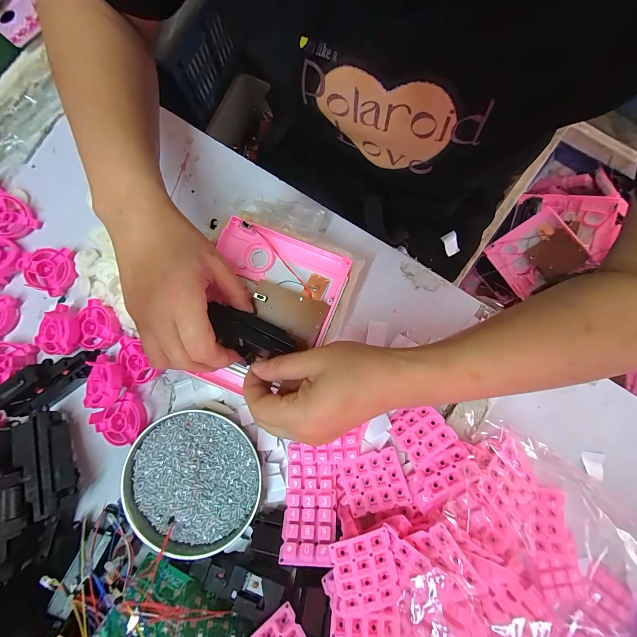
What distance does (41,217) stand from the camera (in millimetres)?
342

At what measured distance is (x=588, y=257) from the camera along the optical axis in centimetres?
52.8

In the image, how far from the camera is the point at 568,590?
0.883ft

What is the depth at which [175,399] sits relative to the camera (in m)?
0.315

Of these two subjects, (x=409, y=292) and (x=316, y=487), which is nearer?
(x=316, y=487)

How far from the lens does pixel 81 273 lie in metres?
0.329

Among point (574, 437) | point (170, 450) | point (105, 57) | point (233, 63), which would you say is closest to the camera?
point (105, 57)

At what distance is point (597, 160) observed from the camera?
63.3cm

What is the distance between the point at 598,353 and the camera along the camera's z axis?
194 millimetres

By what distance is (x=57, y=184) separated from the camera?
35.0 cm

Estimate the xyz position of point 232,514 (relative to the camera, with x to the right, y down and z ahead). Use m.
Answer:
(-0.086, 0.197, 0.289)

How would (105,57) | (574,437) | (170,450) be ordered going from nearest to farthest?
(105,57) → (170,450) → (574,437)

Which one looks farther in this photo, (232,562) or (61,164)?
(61,164)

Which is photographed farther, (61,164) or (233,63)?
(233,63)

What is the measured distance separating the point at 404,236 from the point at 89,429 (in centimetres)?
43.0

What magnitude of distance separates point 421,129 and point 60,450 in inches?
17.04

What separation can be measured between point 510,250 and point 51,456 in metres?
0.754

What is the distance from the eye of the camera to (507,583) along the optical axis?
0.248 metres

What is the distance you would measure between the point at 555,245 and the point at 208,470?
0.688 metres

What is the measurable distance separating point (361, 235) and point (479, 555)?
31.4cm

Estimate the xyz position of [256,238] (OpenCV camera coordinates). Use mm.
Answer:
(-65, -84, 301)

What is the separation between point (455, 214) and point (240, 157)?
0.912ft

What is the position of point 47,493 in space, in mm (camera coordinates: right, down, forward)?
(-251, 162, 267)
